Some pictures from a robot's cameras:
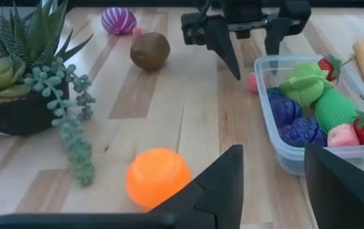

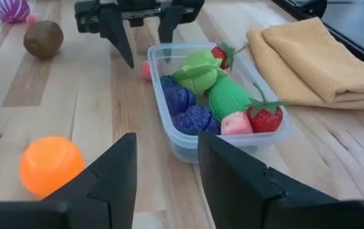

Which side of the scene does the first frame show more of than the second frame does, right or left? Left.
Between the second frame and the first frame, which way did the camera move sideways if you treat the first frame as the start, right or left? Right.
